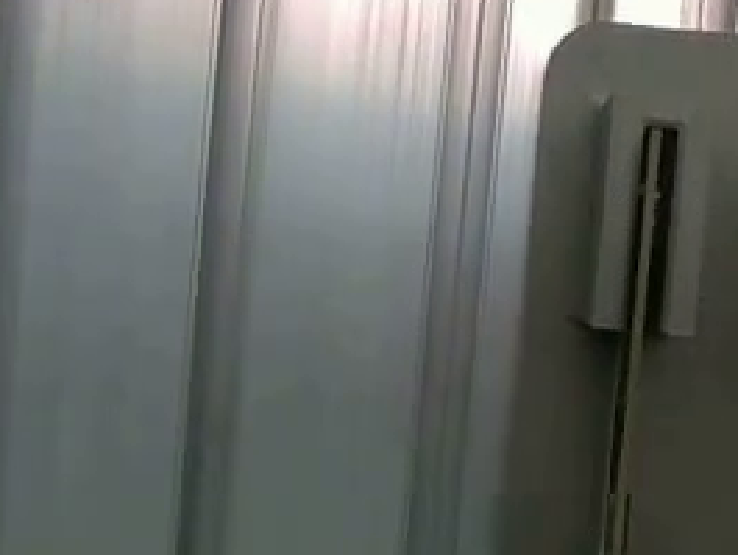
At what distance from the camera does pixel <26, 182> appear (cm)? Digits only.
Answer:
19.8
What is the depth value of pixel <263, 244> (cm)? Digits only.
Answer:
19.3
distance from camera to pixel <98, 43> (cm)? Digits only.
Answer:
19.6
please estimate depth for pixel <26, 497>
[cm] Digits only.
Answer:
19.9
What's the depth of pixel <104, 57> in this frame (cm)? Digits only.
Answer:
19.6
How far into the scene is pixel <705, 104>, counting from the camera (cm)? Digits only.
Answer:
17.6
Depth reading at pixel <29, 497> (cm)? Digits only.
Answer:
19.9
